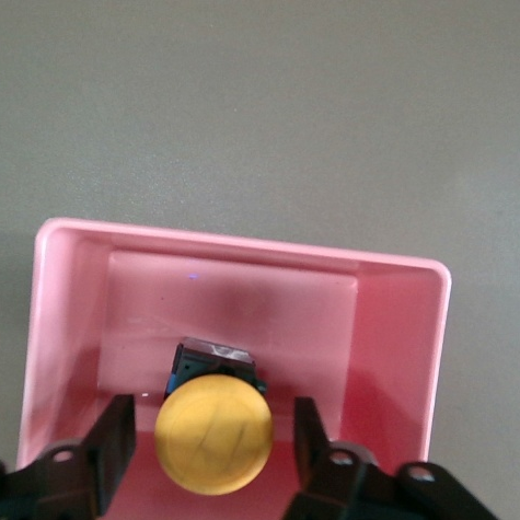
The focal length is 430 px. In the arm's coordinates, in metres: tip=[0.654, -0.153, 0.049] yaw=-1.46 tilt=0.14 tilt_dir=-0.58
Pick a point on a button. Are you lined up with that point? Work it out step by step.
Button: at (214, 435)
Spot straight below the gripper: (216, 418)
Offset right in the picture ≈ -0.002 m
Offset up in the picture ≈ 0.005 m (measured parallel to the ground, though from here the point appears below the landing spot)
Picture right, in the arm's axes = (cos(yaw), sin(yaw)) = (cos(-1.46), sin(-1.46)) = (0.111, -0.994)
Picture up, in the arm's axes = (-sin(yaw), cos(yaw)) = (0.994, 0.111)
Move = offset right * picture right + offset up * picture up = -0.002 * (0.111, -0.994) + 0.005 * (0.994, 0.111) = (0.005, 0.003) m
Target = tip + move = (0.654, -0.153) + (0.005, 0.003) = (0.659, -0.150) m
Length of the move = sqrt(0.005^2 + 0.003^2) = 0.006 m
Lined up (within 0.02 m)? 0.006 < 0.02, so yes
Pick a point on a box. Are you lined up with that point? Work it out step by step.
Box: at (68, 328)
Spot straight below the gripper: (216, 418)
Offset right in the picture ≈ -0.056 m
Offset up in the picture ≈ 0.035 m
Picture right, in the arm's axes = (cos(yaw), sin(yaw)) = (cos(-1.46), sin(-1.46)) = (0.111, -0.994)
Picture up, in the arm's axes = (-sin(yaw), cos(yaw)) = (0.994, 0.111)
Move = offset right * picture right + offset up * picture up = -0.056 * (0.111, -0.994) + 0.035 * (0.994, 0.111) = (0.029, 0.060) m
Target = tip + move = (0.654, -0.153) + (0.029, 0.060) = (0.683, -0.093) m
Length of the move = sqrt(0.029^2 + 0.060^2) = 0.067 m
Lined up (within 0.02 m)? 0.067 >= 0.02, so no
